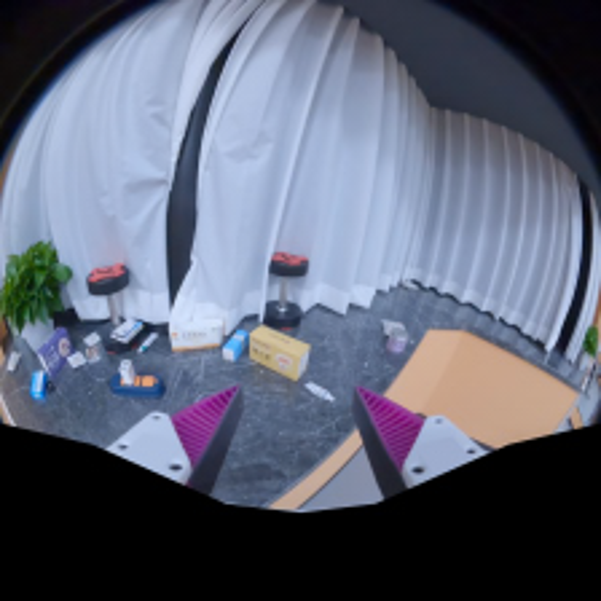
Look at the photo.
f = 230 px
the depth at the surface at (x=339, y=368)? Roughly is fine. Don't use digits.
Seventy-four centimetres.
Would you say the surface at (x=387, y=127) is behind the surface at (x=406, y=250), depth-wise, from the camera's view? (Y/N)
N.
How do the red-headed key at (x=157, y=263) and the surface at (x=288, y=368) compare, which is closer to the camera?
No red-headed key visible.
